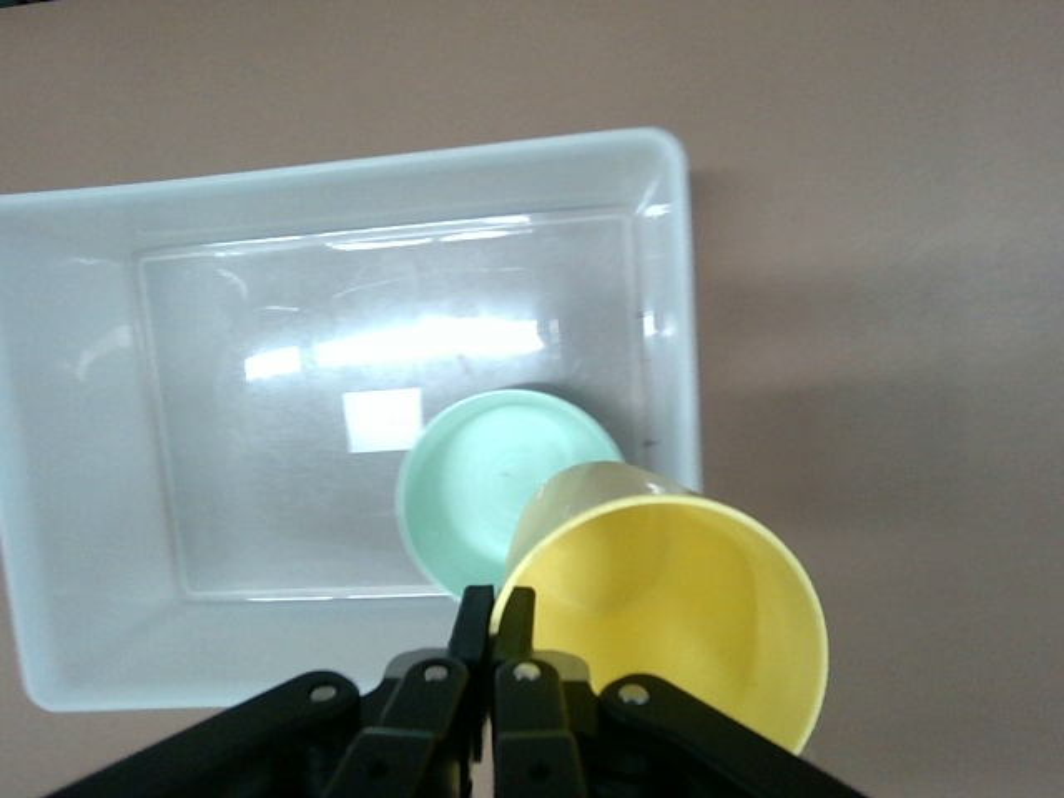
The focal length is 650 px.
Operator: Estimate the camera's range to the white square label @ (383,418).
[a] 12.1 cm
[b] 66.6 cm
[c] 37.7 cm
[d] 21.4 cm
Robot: c
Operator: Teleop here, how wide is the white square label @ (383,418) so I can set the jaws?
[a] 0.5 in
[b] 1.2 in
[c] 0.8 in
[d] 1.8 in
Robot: d
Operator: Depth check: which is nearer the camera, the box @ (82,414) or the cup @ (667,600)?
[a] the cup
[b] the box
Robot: a
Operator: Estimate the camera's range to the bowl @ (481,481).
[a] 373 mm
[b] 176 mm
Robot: a
